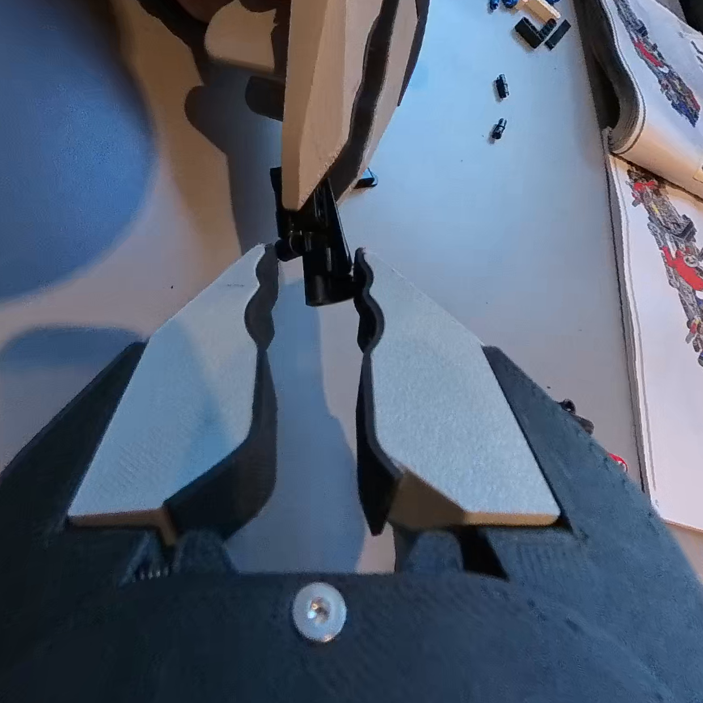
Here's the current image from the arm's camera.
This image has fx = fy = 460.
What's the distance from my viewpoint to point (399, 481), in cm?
7.2

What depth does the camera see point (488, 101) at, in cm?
29.0

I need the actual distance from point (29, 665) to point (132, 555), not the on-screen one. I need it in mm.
14

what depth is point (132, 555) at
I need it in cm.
6.0

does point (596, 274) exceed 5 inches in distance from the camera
yes

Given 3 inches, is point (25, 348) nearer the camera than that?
no

